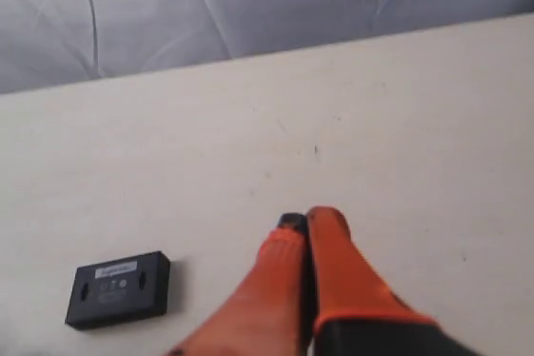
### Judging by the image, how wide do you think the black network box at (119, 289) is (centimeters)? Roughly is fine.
6

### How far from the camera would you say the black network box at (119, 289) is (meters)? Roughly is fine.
0.42

